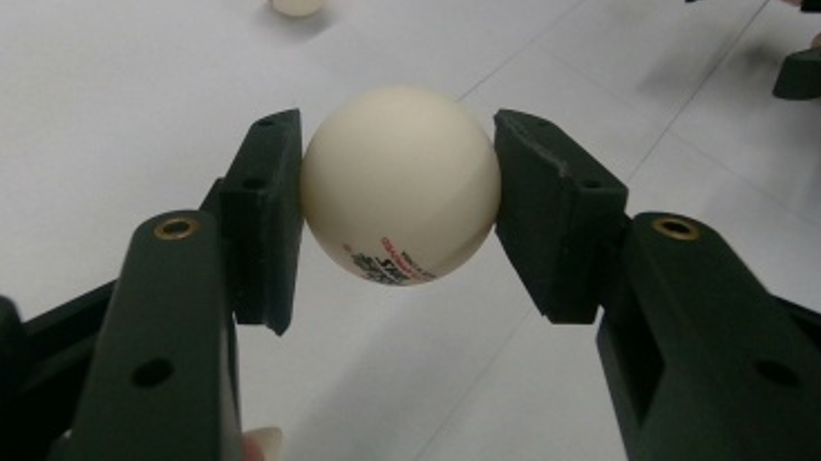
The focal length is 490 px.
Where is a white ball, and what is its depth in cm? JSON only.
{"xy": [401, 186], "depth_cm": 9.6}
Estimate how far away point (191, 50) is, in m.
0.258
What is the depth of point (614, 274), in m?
0.081
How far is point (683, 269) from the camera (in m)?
0.068
